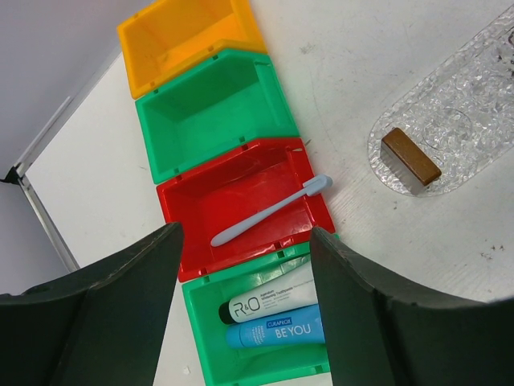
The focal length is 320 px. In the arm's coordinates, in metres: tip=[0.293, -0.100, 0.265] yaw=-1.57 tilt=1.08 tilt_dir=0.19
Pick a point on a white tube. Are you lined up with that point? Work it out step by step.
White tube: at (291, 291)
Where the gripper would land if lowered vertically: (324, 242)
Error right in the picture ≈ -0.030 m
Error up in the picture ≈ -0.054 m
Picture right, in the arm's axes = (cos(yaw), sin(yaw)) = (cos(-1.57), sin(-1.57)) = (0.001, -1.000)
Picture up, in the arm's axes = (-sin(yaw), cos(yaw)) = (1.000, 0.001)
Move = error right × picture right + error up × picture up = -0.030 × (0.001, -1.000) + (-0.054) × (1.000, 0.001) = (-0.054, 0.030) m
Goal = tip + move = (0.293, -0.100) + (-0.054, 0.030) = (0.239, -0.070) m
Length of the move = √((-0.054)² + 0.030²) = 0.062 m
Lined up (within 0.02 m)? 0.062 ≥ 0.02, so no
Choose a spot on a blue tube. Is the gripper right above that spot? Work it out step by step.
Blue tube: at (299, 326)
Where the gripper would land if lowered vertically: (324, 242)
Error right in the picture ≈ -0.023 m
Error up in the picture ≈ -0.090 m
Picture right, in the arm's axes = (cos(yaw), sin(yaw)) = (cos(-1.57), sin(-1.57)) = (0.001, -1.000)
Picture up, in the arm's axes = (-sin(yaw), cos(yaw)) = (1.000, 0.001)
Move = error right × picture right + error up × picture up = -0.023 × (0.001, -1.000) + (-0.090) × (1.000, 0.001) = (-0.090, 0.023) m
Goal = tip + move = (0.293, -0.100) + (-0.090, 0.023) = (0.203, -0.077) m
Length of the move = √((-0.090)² + 0.023²) = 0.093 m
Lined up (within 0.02 m)? 0.093 ≥ 0.02, so no
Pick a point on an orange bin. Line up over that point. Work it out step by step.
Orange bin: at (169, 38)
Where the gripper would land if lowered vertically: (324, 242)
Error right in the picture ≈ -0.218 m
Error up in the picture ≈ 0.304 m
Picture right, in the arm's axes = (cos(yaw), sin(yaw)) = (cos(-1.57), sin(-1.57)) = (0.001, -1.000)
Picture up, in the arm's axes = (-sin(yaw), cos(yaw)) = (1.000, 0.001)
Move = error right × picture right + error up × picture up = -0.218 × (0.001, -1.000) + 0.304 × (1.000, 0.001) = (0.304, 0.218) m
Goal = tip + move = (0.293, -0.100) + (0.304, 0.218) = (0.597, 0.118) m
Length of the move = √(0.304² + 0.218²) = 0.374 m
Lined up to begin with (within 0.02 m)? 0.374 ≥ 0.02, so no
